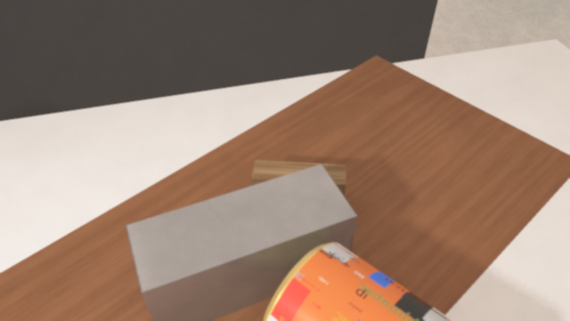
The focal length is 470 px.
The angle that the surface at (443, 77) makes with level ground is 0 degrees.
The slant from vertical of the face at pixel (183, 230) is 90 degrees.
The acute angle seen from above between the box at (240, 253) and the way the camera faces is 67 degrees.
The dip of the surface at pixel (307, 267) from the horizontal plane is 4 degrees.
